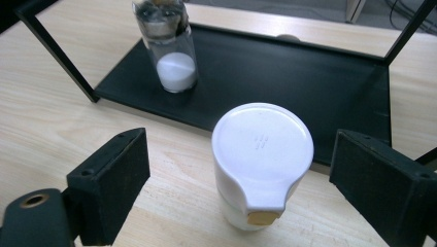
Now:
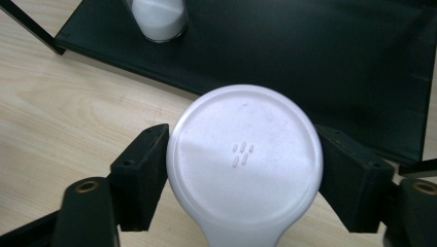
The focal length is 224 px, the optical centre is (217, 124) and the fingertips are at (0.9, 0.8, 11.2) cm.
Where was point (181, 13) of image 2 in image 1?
[194, 71]
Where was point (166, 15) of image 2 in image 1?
[182, 72]
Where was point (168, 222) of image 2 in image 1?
[180, 237]
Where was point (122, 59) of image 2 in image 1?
[145, 104]
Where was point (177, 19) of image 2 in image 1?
[190, 75]
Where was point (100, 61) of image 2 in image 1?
[128, 106]
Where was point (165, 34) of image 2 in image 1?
[180, 86]
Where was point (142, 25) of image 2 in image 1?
[163, 79]
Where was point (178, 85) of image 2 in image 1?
[190, 123]
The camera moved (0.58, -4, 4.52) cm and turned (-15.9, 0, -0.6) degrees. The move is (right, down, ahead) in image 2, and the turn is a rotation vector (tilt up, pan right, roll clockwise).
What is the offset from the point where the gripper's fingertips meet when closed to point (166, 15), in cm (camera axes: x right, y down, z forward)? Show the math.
Same point in image 1: (182, 72)
Lens distortion: small
With the camera's turn undone = (182, 72) rotated by (15.9, 0, 0.6) degrees = (179, 0)
Shift in y = 0 - 15 = -15 px
Pixels from centre = 0 - 124 = -124 px
Depth = (focal length · move down - pixels from centre · move ahead) / shift = (224 · (-4) - (-124) · 4.52) / (-15) = (-896 - (-560.48)) / (-15) = -335.52 / (-15) = 22.4 cm
Right of the camera = (x - centre x) · depth / focal length = (166 - 217) · 22.4 / 224 = -5.1 cm
Down from the camera = (y - centre y) · depth / focal length = (15 - 124) · 22.4 / 224 = -10.9 cm
From the fingertips = (right, down, depth) - fingertips = (-5.1, -10.9, 22.4) - (0.9, 0.8, 11.2) = (-6.0, -11.7, 11.2) cm
Would the fingertips close on that exact spot? no
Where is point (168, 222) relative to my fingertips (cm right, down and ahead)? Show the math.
Same point in image 1: (180, 237)
Lens distortion: small
With the camera's turn undone = (180, 237) rotated by (15.9, 0, 0.6) degrees = (183, 167)
Shift in y = 167 - 222 = -55 px
Pixels from centre = 167 - 124 = 43 px
Depth = (focal length · move down - pixels from centre · move ahead) / shift = (224 · (-4) - 43 · 4.52) / (-55) = (-896 - 194.36) / (-55) = -1090.36 / (-55) = 19.8 cm
Right of the camera ≈ -4.4 cm
Down from the camera ≈ 8.8 cm
From the fingertips = (right, down, depth) - fingertips = (-4.4, 8.8, 19.8) - (0.9, 0.8, 11.2) = (-5.3, 8.0, 8.6) cm
Would the fingertips close on that exact spot? no
